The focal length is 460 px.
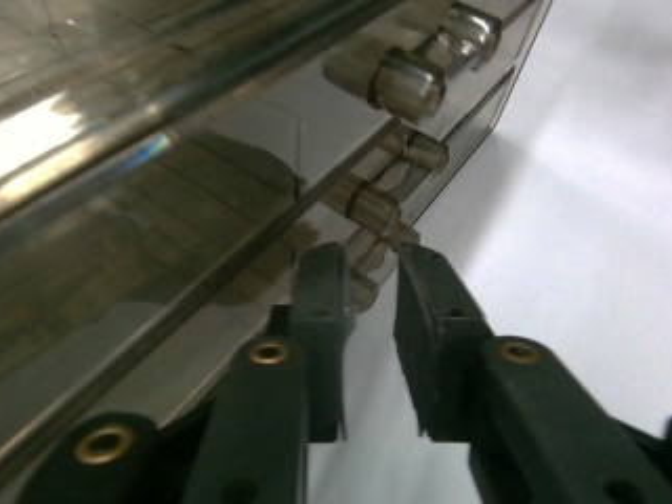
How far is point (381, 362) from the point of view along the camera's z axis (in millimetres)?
139

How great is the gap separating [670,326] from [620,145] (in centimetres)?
10.0

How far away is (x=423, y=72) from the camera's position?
76 mm

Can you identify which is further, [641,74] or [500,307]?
[641,74]

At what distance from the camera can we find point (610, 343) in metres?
0.154

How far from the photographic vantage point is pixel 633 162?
0.703 ft

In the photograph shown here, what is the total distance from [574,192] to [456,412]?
0.156 meters

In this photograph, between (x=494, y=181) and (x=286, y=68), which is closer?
(x=286, y=68)

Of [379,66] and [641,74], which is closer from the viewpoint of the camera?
[379,66]

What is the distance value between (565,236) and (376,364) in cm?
9.8

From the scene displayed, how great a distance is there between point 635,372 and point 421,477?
0.268ft

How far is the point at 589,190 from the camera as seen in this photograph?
0.653ft

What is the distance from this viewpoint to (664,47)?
28.9cm

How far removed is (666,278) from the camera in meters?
0.174

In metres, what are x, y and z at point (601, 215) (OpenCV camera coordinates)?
(0.110, -0.015, 0.190)

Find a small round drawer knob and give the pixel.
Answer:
[364, 295]

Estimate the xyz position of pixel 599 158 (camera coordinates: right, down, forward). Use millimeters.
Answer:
(122, -43, 213)

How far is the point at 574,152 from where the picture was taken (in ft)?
0.701
